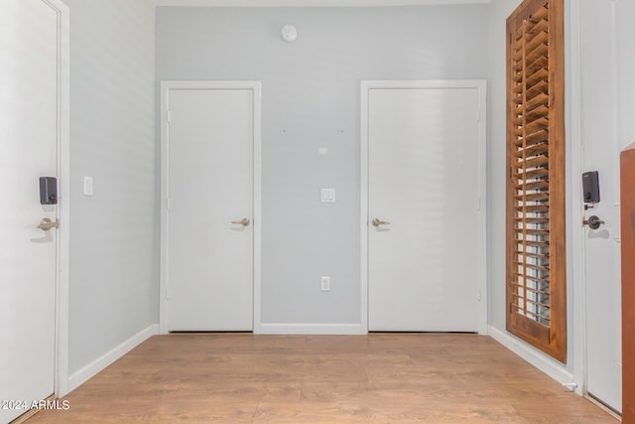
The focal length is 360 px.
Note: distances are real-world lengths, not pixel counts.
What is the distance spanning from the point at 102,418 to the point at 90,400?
23 centimetres

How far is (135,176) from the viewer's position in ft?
8.82

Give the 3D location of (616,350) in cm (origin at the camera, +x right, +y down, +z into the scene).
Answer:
(139, 64, 167)

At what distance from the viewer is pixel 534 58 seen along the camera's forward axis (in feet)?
7.47

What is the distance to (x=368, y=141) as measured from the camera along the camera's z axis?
2930 millimetres

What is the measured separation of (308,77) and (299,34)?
365 mm

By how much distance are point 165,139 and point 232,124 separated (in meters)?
0.57

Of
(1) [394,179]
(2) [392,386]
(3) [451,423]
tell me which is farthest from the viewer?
(1) [394,179]

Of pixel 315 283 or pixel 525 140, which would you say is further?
pixel 315 283

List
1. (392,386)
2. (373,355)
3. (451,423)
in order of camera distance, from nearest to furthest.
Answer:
(451,423), (392,386), (373,355)

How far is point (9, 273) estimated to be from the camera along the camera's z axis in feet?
5.16

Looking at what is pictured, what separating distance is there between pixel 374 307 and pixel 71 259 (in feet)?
6.95

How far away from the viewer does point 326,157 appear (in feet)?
9.67

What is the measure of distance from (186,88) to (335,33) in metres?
1.32

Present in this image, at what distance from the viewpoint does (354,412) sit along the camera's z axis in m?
1.73

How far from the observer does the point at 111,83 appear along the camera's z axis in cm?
238

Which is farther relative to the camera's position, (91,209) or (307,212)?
(307,212)

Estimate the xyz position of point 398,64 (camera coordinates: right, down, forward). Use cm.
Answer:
(66, -121, 294)

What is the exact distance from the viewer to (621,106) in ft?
5.43

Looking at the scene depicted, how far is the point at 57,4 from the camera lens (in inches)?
73.1

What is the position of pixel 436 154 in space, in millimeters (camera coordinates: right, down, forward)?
(966, -469, 2922)

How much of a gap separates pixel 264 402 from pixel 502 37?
9.69 feet

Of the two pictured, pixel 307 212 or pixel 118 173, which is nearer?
pixel 118 173
